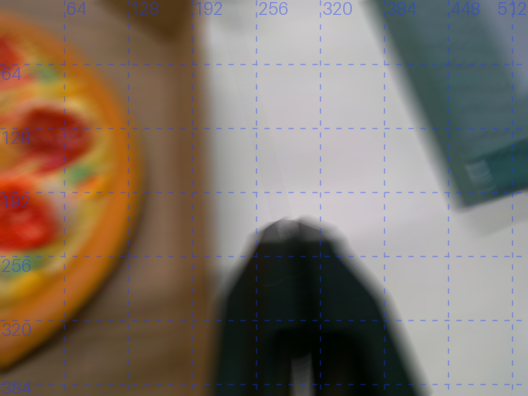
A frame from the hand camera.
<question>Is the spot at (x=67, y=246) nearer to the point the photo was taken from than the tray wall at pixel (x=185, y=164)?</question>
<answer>yes</answer>
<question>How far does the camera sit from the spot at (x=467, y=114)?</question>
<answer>30.1 cm</answer>
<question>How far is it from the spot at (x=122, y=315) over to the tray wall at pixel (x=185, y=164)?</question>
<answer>7.8 cm</answer>
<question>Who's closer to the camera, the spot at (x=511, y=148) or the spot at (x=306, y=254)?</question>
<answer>the spot at (x=306, y=254)</answer>
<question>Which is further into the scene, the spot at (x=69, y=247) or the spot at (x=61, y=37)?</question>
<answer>the spot at (x=61, y=37)</answer>
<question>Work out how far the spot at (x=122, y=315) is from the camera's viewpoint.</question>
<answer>15.0 cm</answer>
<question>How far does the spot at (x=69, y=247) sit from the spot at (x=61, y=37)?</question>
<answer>12.6 cm</answer>
